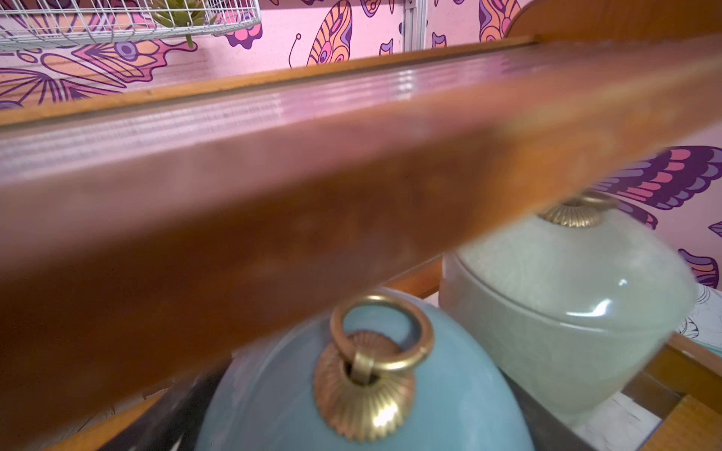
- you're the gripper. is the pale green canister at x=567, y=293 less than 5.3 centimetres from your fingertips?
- No
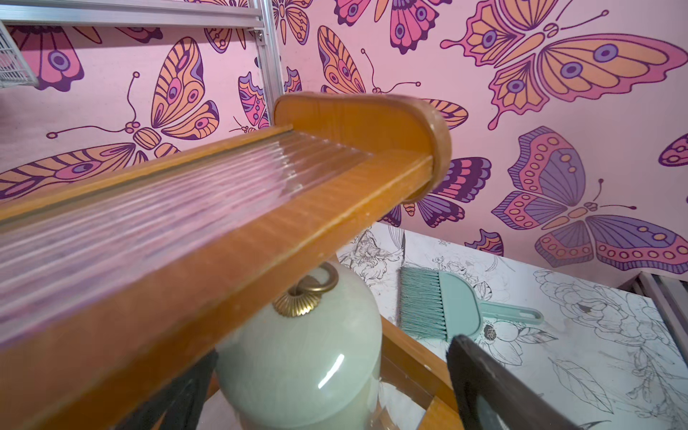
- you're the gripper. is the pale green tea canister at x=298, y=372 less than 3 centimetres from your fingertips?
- Yes
